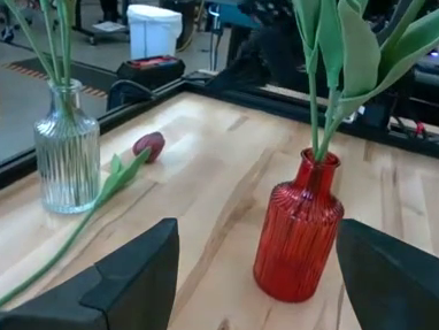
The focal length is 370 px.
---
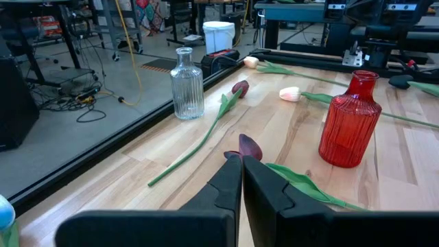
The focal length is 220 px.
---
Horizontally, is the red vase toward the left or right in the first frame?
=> Right.
